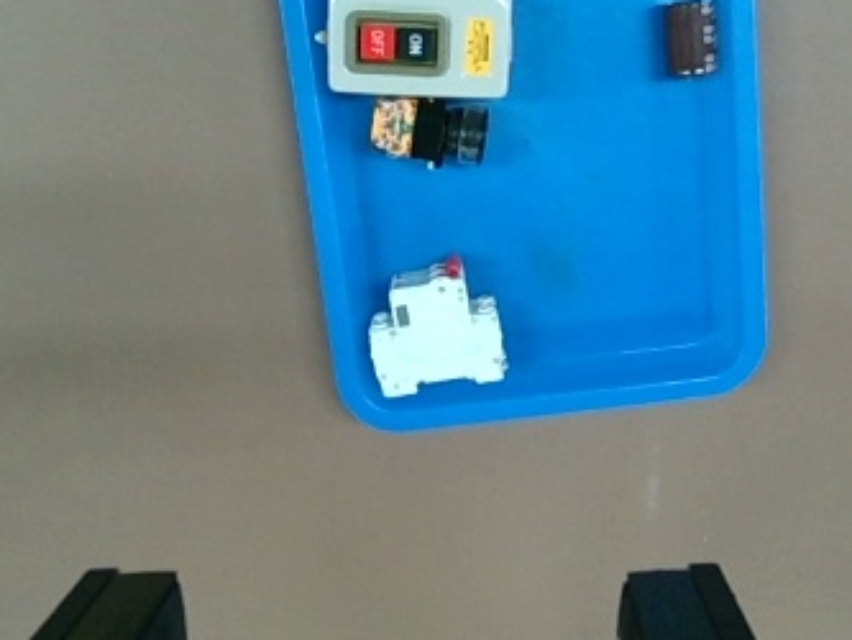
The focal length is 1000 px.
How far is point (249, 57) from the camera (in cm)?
57.9
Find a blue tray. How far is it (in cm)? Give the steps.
Position in the image: (607, 221)
Edges: (302, 154), (755, 103)
Apparent size = √((755 - 302)² + (154 - 103)²) = 456 px
Physical size ≈ 26.0 cm
Distance from the camera = focal length × physical size / apparent size = 1000 × 26.0 / 456 = 57.0 cm
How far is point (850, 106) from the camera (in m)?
0.598
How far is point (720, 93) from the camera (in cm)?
57.8
